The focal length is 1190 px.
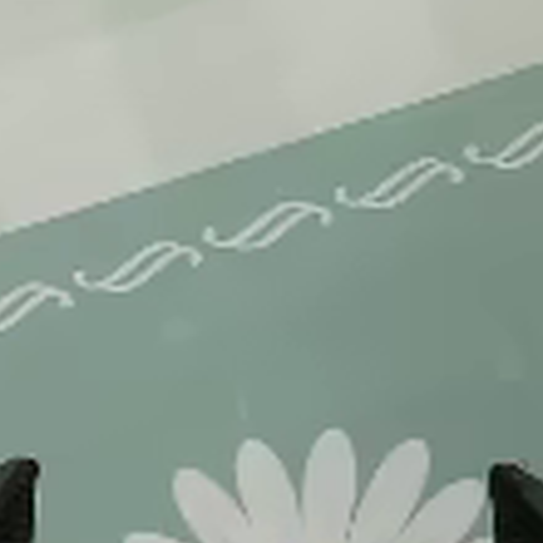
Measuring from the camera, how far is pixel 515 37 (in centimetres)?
29.9

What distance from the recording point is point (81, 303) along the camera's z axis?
305 millimetres

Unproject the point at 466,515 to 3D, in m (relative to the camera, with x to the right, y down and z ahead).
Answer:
(0.053, 0.066, 0.317)

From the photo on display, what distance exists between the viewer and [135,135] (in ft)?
0.982

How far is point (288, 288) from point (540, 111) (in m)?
0.078

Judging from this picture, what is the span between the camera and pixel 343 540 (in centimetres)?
31.7

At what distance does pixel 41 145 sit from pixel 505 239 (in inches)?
4.74

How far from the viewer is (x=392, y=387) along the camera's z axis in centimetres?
31.1

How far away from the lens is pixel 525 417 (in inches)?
12.36

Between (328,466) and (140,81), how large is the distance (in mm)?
111

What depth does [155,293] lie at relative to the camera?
12.03 inches

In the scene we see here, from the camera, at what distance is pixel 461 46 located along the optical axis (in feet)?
0.981

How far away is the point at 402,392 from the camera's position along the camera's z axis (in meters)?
0.312

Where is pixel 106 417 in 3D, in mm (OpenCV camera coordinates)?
(-43, 38, 310)

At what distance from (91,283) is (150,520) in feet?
0.215

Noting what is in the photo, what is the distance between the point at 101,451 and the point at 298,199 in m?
0.084

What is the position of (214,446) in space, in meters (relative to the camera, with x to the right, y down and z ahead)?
(-0.015, 0.046, 0.312)

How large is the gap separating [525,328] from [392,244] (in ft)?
0.138
